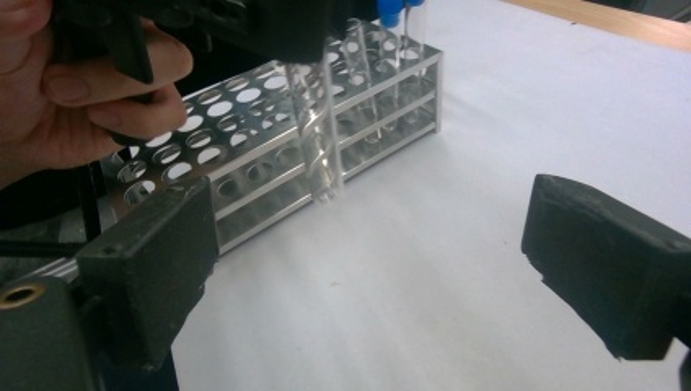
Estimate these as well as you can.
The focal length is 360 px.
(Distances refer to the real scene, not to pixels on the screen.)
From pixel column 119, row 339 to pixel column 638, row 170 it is thirty-one centimetres.
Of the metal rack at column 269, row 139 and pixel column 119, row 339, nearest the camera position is pixel column 119, row 339.
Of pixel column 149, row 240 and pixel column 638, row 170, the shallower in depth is pixel column 149, row 240.
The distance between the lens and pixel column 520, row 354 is eighteen centimetres.
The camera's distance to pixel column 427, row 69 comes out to twenty-eight centimetres.
